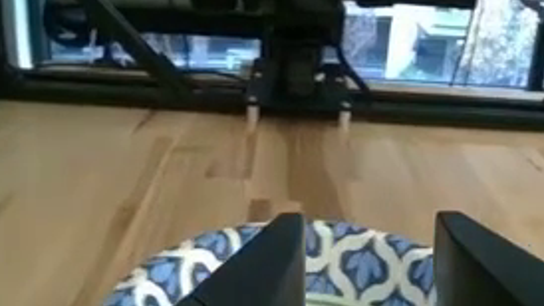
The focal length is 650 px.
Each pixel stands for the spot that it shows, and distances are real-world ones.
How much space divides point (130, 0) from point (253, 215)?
2.203 ft

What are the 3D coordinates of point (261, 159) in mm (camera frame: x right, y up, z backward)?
(-9, -6, -633)

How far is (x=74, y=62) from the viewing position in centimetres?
83.8

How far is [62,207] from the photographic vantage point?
0.520 meters

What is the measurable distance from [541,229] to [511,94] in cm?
35.9

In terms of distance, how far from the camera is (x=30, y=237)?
18.73 inches

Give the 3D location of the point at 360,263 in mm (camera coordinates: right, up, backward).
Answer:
(50, -61, -361)

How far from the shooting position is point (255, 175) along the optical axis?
0.597m

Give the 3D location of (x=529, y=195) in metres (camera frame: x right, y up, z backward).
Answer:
(0.241, -0.040, -0.588)

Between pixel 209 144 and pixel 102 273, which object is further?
pixel 209 144

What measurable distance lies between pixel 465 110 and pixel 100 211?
0.464 m

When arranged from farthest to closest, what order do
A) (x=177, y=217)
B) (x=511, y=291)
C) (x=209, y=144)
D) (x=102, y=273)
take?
(x=209, y=144) → (x=177, y=217) → (x=102, y=273) → (x=511, y=291)

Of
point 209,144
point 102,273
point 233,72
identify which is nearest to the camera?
point 102,273

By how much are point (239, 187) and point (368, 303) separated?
239 mm

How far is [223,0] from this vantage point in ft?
1.979

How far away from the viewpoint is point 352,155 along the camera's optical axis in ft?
2.155

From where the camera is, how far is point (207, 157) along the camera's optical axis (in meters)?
0.631

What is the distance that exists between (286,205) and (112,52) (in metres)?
0.407

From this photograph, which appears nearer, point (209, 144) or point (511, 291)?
point (511, 291)

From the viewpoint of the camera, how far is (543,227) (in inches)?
20.84

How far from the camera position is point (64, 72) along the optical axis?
79.9 cm

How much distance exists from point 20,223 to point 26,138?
184 mm

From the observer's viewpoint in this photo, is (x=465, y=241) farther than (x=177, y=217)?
No
